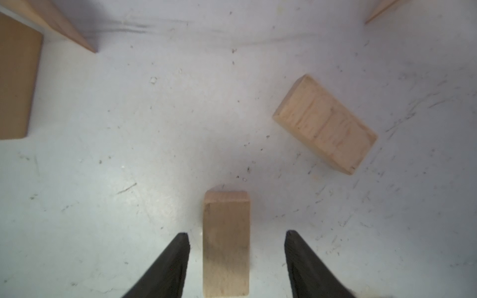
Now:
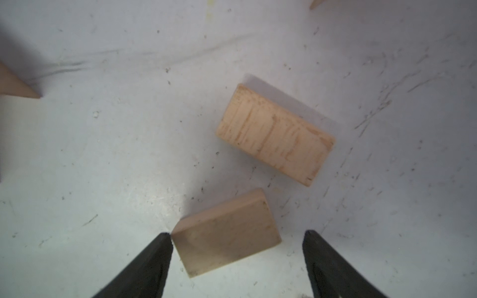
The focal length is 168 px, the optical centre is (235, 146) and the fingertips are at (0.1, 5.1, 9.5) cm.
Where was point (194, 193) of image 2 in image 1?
[240, 172]
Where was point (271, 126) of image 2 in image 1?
[328, 116]
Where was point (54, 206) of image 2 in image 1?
[88, 170]
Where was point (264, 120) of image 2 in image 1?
[323, 110]
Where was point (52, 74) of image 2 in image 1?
[113, 31]
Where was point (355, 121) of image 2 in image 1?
[386, 125]
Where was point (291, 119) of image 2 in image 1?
[345, 113]
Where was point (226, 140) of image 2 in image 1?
[288, 123]
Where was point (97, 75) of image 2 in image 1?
[161, 42]
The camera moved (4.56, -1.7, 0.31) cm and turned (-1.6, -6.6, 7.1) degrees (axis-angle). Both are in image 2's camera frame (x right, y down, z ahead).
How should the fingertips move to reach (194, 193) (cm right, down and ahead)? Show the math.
Match in image 1: (240, 172)
Lens distortion: small
Without the rotation = (240, 172) rotated by (1.6, 6.6, -7.1) degrees = (262, 165)
Parallax in x = 262 - 194 = 68 px
Pixels from centre = 262 - 235 = 27 px
Depth = (focal length * move right - pixels from centre * move ahead) / parallax = (168 * 4.56 - 27 * 0.31) / 68 = (766.08 - 8.37) / 68 = 757.71 / 68 = 11.1 cm
Right of the camera: about -2.7 cm
Down from the camera: about 2.9 cm
From the fingertips = (right, down, depth) - fingertips = (-2.7, 2.9, 11.1) - (0.1, 5.1, 9.5) = (-2.8, -2.2, 1.6) cm
Is that point where the fingertips would close? no
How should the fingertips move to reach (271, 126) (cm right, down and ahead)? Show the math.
Match in image 1: (328, 116)
Lens distortion: small
Without the rotation = (328, 116) rotated by (1.6, 6.6, -7.1) degrees = (351, 95)
Parallax in x = 351 - 271 = 80 px
Pixels from centre = 351 - 235 = 116 px
Depth = (focal length * move right - pixels from centre * move ahead) / parallax = (168 * 4.56 - 116 * 0.31) / 80 = (766.08 - 35.96) / 80 = 730.12 / 80 = 9.1 cm
Right of the camera = (x - centre x) * depth / focal length = (271 - 235) * 9.1 / 168 = 1.9 cm
Down from the camera = (y - centre y) * depth / focal length = (126 - 146) * 9.1 / 168 = -1.1 cm
From the fingertips = (right, down, depth) - fingertips = (1.9, -1.1, 9.1) - (0.1, 5.1, 9.5) = (1.8, -6.2, -0.4) cm
Is that point where the fingertips would close? no
